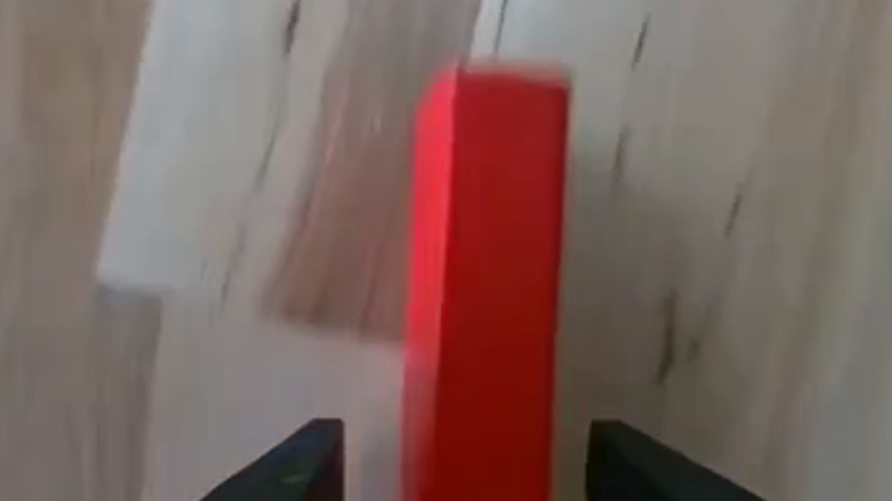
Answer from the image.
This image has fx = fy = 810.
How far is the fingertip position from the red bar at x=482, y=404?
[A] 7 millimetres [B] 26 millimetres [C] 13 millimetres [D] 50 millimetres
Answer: B
